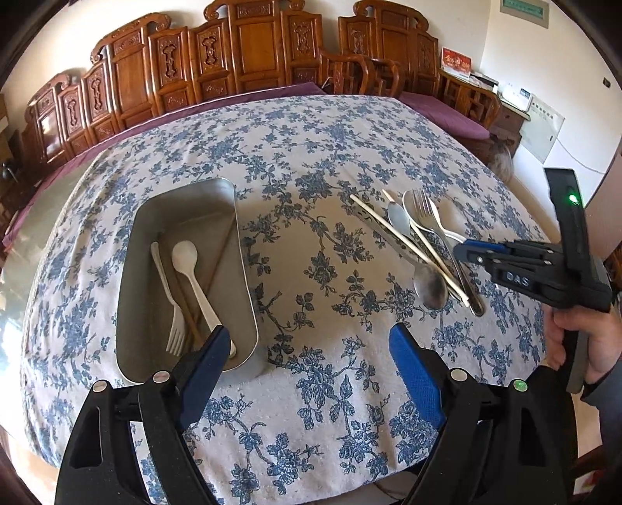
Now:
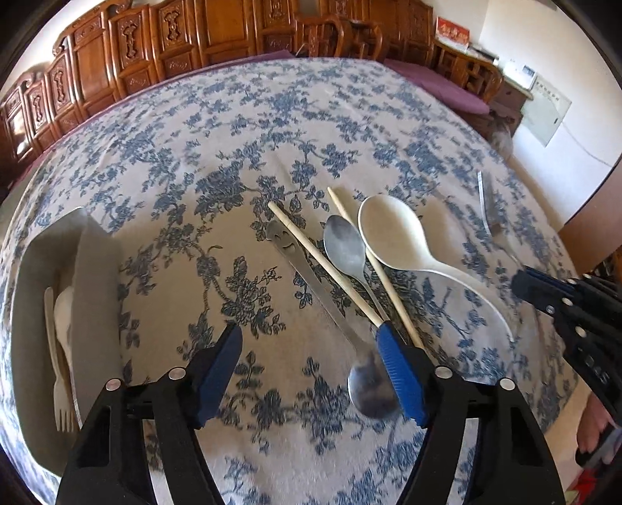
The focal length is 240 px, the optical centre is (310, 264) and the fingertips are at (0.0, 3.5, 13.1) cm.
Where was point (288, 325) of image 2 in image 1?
[375, 256]
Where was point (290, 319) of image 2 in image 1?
[375, 253]
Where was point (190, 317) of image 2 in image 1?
[311, 253]
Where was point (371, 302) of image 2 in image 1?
[418, 247]
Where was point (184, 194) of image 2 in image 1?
[287, 186]
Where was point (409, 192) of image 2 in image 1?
[430, 194]
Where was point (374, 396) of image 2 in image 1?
[428, 295]
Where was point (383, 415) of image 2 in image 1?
[435, 306]
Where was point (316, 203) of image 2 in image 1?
[377, 198]
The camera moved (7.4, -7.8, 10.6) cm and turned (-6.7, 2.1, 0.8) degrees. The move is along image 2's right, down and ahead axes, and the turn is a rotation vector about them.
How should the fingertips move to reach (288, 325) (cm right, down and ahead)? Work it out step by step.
Same point in image 1: (375, 256)
Lens distortion: small
With the camera's turn undone = (375, 256) rotated by (6.7, -2.1, -0.8) degrees = (366, 227)
Parallax in y = 227 - 325 = -98 px
Pixels from centre = 227 - 264 = -37 px
Depth = (focal length * move down - pixels from centre * move ahead) / parallax = (240 * (-7.8) - (-37) * 10.6) / (-98) = (-1872 - (-392.2)) / (-98) = -1479.8 / (-98) = 15.1 cm
Right of the camera = (x - centre x) * depth / focal length = (288 - 310) * 15.1 / 240 = -1.4 cm
Down from the camera = (y - centre y) * depth / focal length = (325 - 264) * 15.1 / 240 = 3.8 cm
Offset = (right, down, depth) - fingertips = (-1.4, 3.8, 15.1) - (0.0, 3.5, 13.1) = (-1.4, 0.3, 2.0) cm
Between the fingers? no
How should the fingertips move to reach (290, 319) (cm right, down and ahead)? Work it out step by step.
Same point in image 1: (375, 253)
Lens distortion: small
With the camera's turn undone = (375, 253) rotated by (6.7, -2.1, -0.8) degrees = (366, 224)
Parallax in y = 224 - 319 = -95 px
Pixels from centre = 224 - 264 = -40 px
Depth = (focal length * move down - pixels from centre * move ahead) / parallax = (240 * (-7.8) - (-40) * 10.6) / (-95) = (-1872 - (-424)) / (-95) = -1448 / (-95) = 15.2 cm
Right of the camera = (x - centre x) * depth / focal length = (290 - 310) * 15.2 / 240 = -1.3 cm
Down from the camera = (y - centre y) * depth / focal length = (319 - 264) * 15.2 / 240 = 3.5 cm
Offset = (right, down, depth) - fingertips = (-1.3, 3.5, 15.2) - (0.0, 3.5, 13.1) = (-1.3, 0.0, 2.1) cm
Between the fingers? no
